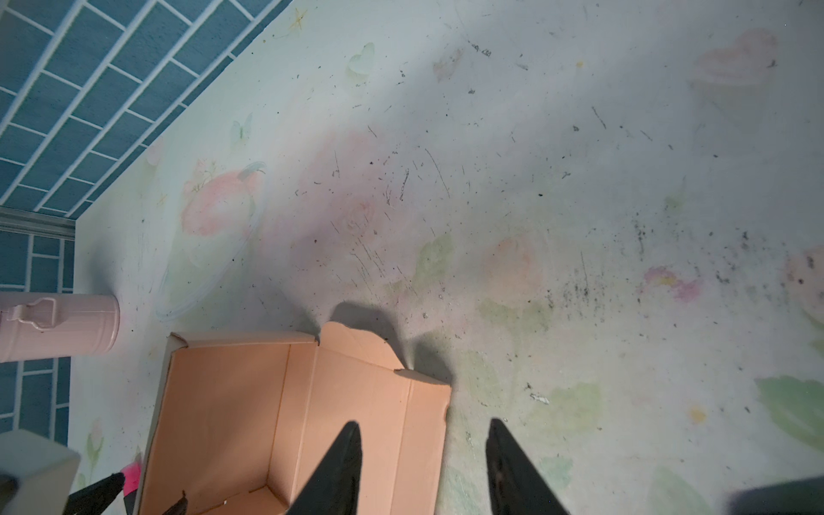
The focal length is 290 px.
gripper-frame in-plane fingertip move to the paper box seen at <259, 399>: left 147 millimetres, then down 134 millimetres
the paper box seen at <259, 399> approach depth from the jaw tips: 125 millimetres
